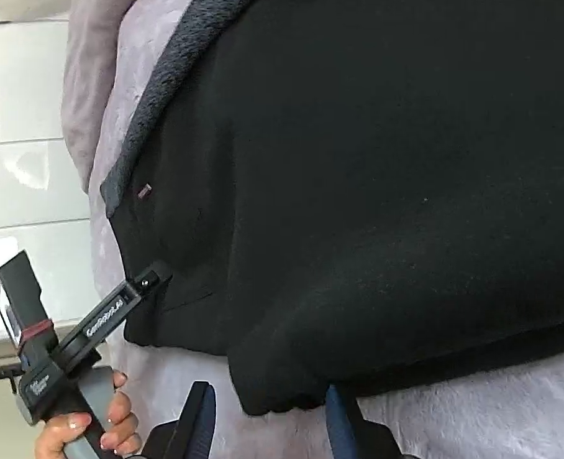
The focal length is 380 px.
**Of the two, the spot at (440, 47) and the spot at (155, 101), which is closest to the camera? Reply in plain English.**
The spot at (440, 47) is in front.

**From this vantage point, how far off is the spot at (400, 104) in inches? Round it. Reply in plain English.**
About 4 in from the camera.

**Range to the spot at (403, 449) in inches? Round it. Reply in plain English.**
Close to 4 in.

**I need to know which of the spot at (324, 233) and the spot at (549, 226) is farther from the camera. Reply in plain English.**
The spot at (324, 233) is more distant.

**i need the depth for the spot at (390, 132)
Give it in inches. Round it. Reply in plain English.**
Somewhere near 5 in.

